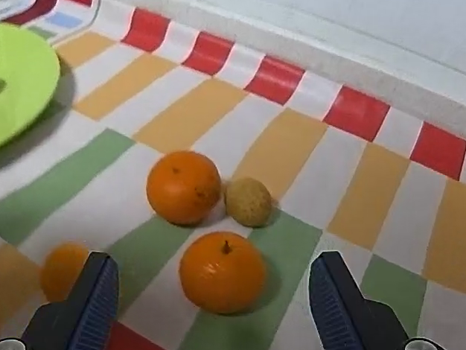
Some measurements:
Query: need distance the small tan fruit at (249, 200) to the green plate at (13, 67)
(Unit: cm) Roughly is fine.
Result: Roughly 23 cm.
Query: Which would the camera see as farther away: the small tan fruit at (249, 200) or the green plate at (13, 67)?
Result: I'd go with the green plate.
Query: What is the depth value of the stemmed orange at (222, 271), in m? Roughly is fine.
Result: 0.20 m from the camera.
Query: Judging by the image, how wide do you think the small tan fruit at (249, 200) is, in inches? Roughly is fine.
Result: Something like 1 in.
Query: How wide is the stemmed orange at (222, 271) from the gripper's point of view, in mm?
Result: I'd estimate 42 mm.
